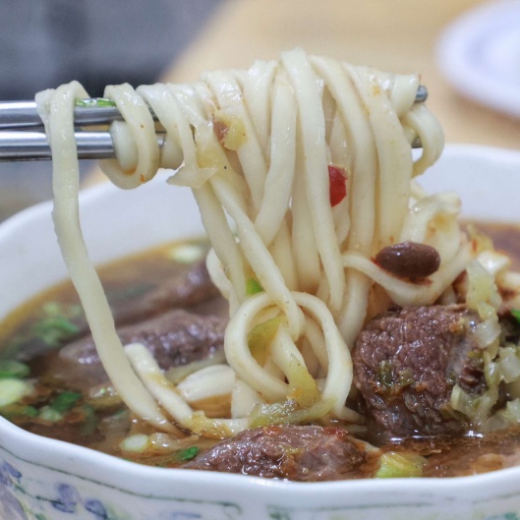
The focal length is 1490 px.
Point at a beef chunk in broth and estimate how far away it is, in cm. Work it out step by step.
Pixel: (290, 453)
Opposite edges: (188, 463), (376, 457)
Apparent size = sqrt((376 - 188)^2 + (463 - 457)^2) = 188 px
Actual size: about 3.7 cm
Depth = focal length * actual size / apparent size = 1490 * 3.7 / 188 = 29.3 cm
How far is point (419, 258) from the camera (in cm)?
31.3
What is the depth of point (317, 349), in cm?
32.4
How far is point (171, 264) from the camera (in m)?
0.399
